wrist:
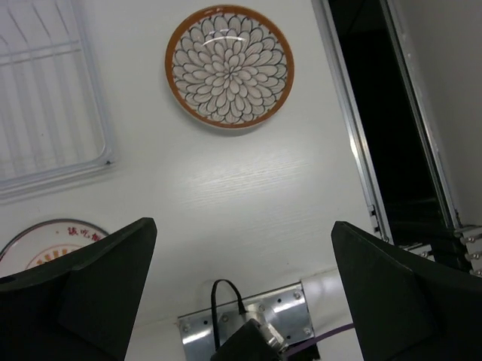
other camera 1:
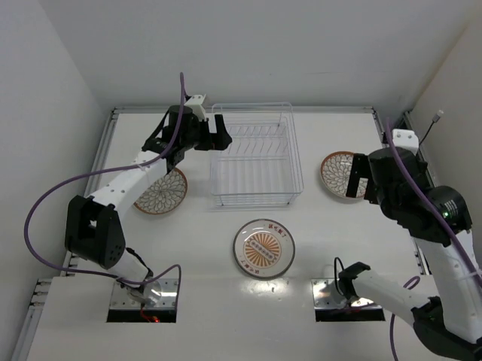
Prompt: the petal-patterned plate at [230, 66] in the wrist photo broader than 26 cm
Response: No

